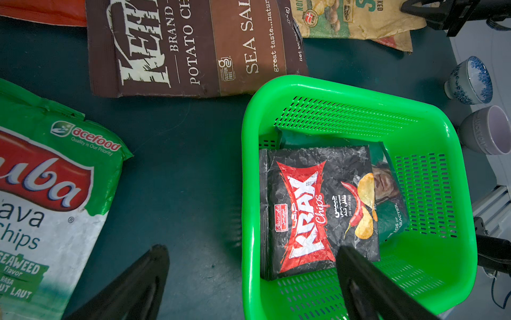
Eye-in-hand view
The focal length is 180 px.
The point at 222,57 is 1.7 cm above the table.
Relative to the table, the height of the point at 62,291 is 2.0 cm.
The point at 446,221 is 7.5 cm above the table.
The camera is 25.1 cm above the table.
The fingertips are 15.6 cm off the table.
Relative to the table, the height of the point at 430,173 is 6.2 cm.
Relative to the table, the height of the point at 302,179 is 4.3 cm.
